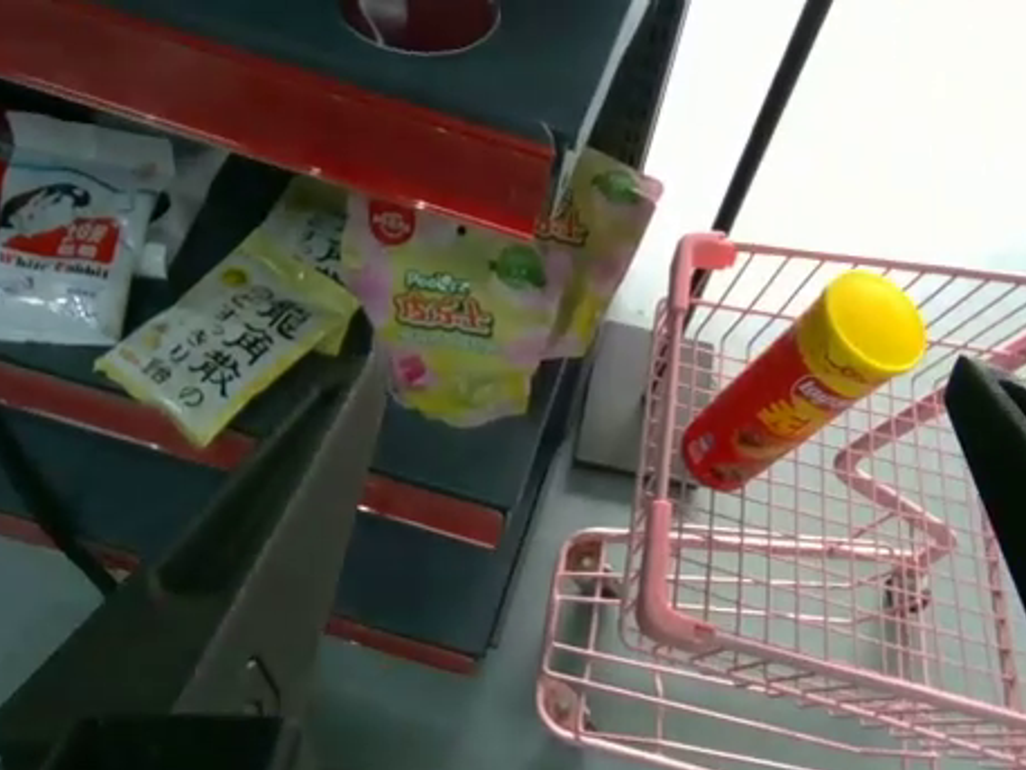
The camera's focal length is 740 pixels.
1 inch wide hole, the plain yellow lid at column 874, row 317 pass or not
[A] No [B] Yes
A
